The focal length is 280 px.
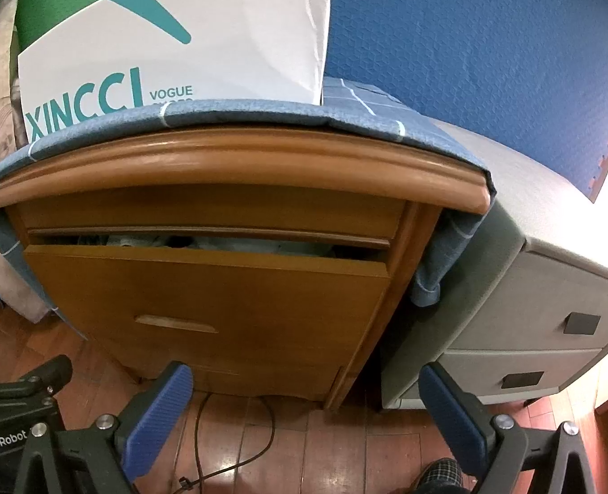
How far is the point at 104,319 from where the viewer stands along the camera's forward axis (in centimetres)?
30.1

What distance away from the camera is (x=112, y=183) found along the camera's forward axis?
158 mm

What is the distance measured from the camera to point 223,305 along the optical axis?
0.878ft

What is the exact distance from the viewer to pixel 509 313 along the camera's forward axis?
260mm

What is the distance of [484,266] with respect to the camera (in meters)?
0.24

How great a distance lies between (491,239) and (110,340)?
534 mm

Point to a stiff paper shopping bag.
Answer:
(175, 43)

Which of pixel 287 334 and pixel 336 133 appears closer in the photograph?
pixel 336 133

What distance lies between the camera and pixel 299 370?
38.2 cm

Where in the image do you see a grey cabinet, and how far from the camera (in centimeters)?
(533,312), 25.5 centimeters

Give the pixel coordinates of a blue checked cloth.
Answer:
(354, 106)

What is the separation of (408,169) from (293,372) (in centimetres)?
33.8

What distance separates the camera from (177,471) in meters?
0.34

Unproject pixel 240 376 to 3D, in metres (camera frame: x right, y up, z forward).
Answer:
(-0.105, -0.207, 0.407)

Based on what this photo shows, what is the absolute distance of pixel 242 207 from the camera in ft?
0.71

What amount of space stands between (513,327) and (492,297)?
0.09m

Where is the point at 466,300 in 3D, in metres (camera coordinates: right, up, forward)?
(0.178, -0.054, 0.264)

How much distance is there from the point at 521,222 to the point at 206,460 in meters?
0.58

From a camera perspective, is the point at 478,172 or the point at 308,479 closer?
the point at 478,172

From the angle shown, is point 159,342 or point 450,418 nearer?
point 450,418
